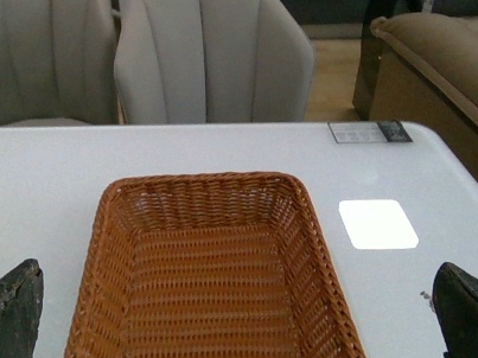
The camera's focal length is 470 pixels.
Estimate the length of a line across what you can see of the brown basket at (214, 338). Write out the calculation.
Physical size ≈ 23.9 cm
Edges: (76, 310), (348, 310)
Size in the image = 348 - 76 = 272 px
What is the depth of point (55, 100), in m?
1.460
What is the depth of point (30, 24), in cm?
136.0
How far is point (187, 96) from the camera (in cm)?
118.8
